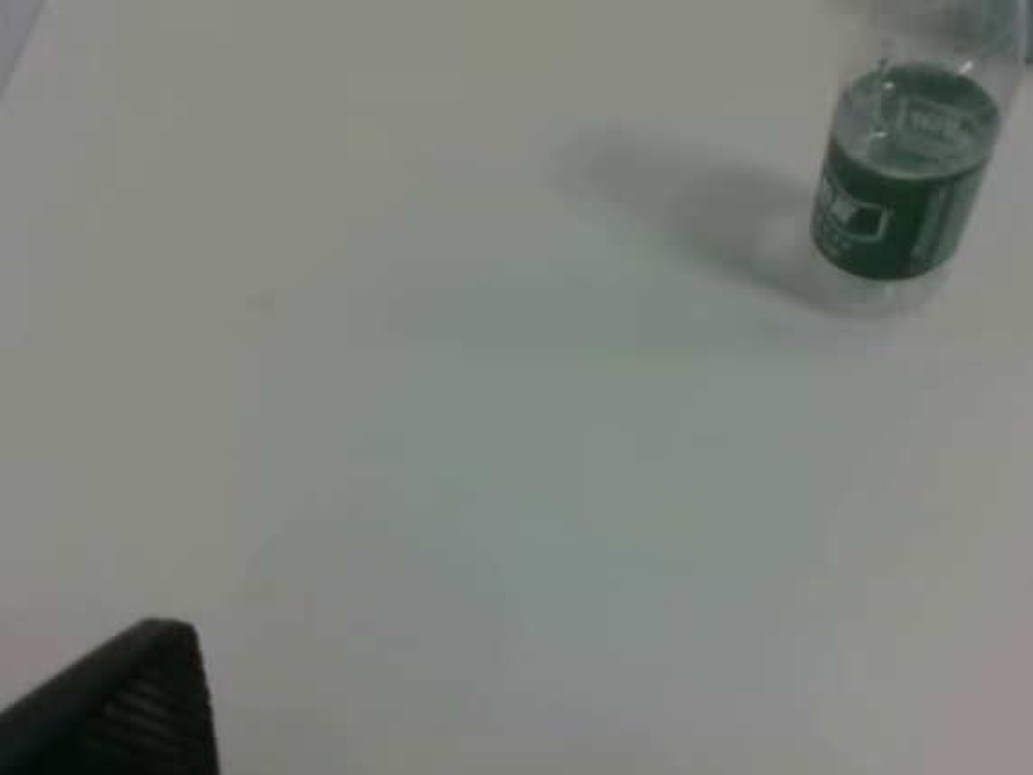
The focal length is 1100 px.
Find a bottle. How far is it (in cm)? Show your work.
Position in the image: (936, 67)
Edges: (833, 123), (982, 173)
Size in the image = √((982 − 833)² + (173 − 123)²) = 157 px
Real size ≈ 5.1 cm
Depth = focal length × real size ÷ size in the image = 1100 × 5.1 ÷ 157 = 35.7 cm
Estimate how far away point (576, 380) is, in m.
0.389
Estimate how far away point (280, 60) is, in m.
0.519
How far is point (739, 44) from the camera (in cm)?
51.4
